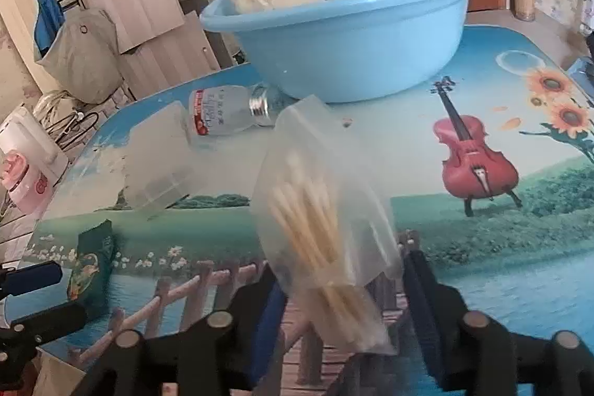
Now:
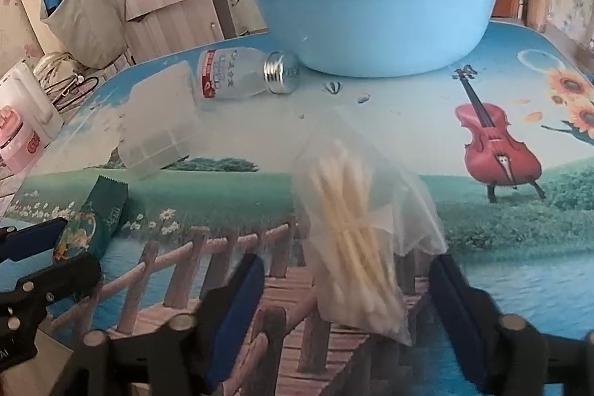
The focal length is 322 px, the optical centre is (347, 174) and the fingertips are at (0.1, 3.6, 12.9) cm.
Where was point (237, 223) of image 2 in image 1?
[237, 255]
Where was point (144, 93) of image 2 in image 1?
[143, 135]
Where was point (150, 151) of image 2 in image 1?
[153, 194]
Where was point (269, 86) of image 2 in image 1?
[256, 120]
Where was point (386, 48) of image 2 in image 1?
[363, 72]
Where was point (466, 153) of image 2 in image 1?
[443, 170]
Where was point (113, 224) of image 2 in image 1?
[127, 263]
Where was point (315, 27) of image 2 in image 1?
[294, 61]
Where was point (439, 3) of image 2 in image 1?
[409, 25]
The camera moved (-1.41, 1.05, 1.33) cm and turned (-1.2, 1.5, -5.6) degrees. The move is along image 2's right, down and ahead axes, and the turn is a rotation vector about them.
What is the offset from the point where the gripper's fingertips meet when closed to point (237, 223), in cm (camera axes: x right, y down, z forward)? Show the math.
Match in image 1: (237, 255)
Lens distortion: too large to triangulate
Estimated depth ≈ 15.1 cm
Right of the camera ≈ -5.4 cm
Down from the camera ≈ 2.4 cm
Offset = (right, down, depth) - fingertips = (-5.4, 2.4, 15.1) - (0.1, 3.6, 12.9) = (-5.5, -1.2, 2.2) cm
If I closed now, would that point be between the fingertips? no
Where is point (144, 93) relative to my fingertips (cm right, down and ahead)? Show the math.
Match in image 1: (143, 135)
Lens distortion: too large to triangulate
Estimated depth ≈ 21.4 cm
Right of the camera ≈ -16.1 cm
Down from the camera ≈ -6.5 cm
Offset = (right, down, depth) - fingertips = (-16.1, -6.5, 21.4) - (0.1, 3.6, 12.9) = (-16.2, -10.1, 8.5) cm
If I closed now, would that point be between the fingertips? no
